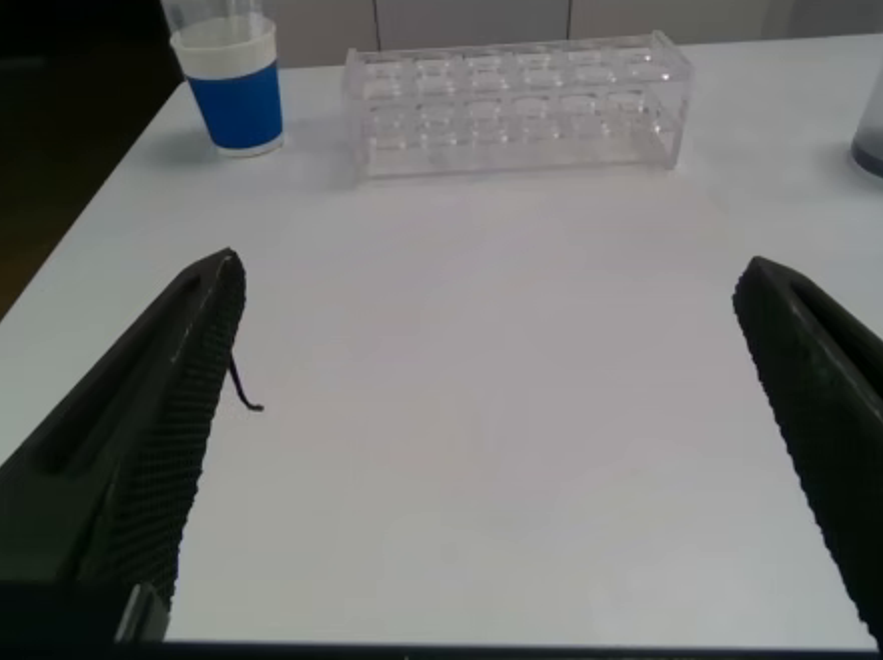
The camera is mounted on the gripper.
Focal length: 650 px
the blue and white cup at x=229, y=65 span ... 10.3 cm.
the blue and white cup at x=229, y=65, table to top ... 8.8 cm.
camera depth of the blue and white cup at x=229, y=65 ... 47.1 cm.
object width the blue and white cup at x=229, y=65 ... 6.4 cm.
